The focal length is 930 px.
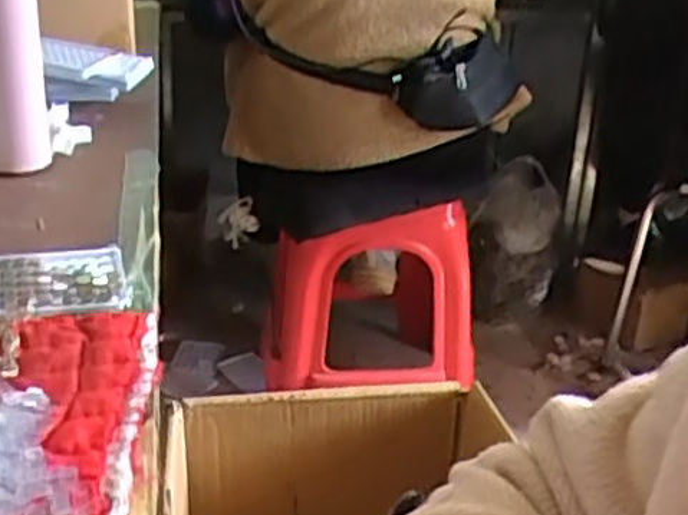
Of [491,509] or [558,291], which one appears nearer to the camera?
[491,509]

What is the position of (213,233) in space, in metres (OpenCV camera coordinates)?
(-0.339, -0.063, 2.392)

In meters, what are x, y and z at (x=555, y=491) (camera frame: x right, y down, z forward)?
(0.081, 0.090, 0.361)

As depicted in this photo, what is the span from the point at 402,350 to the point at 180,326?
1.638 feet

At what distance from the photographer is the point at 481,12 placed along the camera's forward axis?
140.4 centimetres

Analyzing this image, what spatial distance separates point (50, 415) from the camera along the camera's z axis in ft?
1.704

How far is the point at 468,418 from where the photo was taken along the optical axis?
98.8 centimetres

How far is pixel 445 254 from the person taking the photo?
160.7 cm

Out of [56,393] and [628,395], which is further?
[56,393]

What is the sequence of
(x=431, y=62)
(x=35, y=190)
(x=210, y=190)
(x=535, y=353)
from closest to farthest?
(x=35, y=190), (x=431, y=62), (x=535, y=353), (x=210, y=190)

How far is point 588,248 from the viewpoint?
7.035 feet

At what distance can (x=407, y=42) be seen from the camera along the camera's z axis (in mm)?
1417

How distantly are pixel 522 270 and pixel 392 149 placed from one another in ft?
2.252

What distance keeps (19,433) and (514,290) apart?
1.649m

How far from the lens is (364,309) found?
78.59 inches

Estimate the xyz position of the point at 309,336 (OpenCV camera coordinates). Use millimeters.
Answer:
(-58, 133, 1563)

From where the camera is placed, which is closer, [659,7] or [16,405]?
[16,405]

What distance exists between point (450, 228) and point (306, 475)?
27.29 inches

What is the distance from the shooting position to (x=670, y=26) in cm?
149.8

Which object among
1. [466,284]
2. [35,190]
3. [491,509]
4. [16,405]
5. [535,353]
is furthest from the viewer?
[535,353]

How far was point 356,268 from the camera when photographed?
5.843ft

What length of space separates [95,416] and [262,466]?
48.2cm

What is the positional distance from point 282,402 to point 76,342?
37.7 cm
